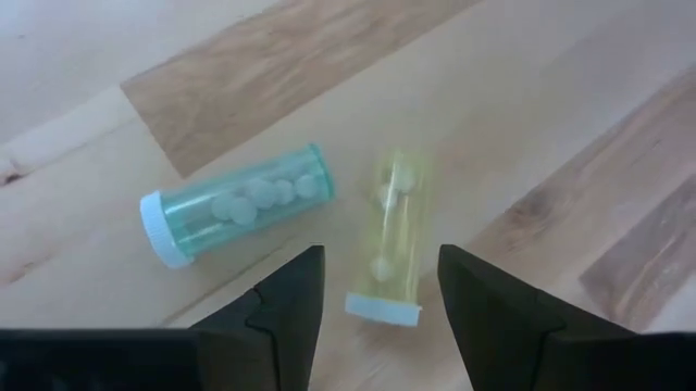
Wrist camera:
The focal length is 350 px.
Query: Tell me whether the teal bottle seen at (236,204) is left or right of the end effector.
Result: left
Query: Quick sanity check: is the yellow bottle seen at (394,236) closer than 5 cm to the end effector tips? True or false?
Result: true
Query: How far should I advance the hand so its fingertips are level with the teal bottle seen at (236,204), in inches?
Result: 0.8
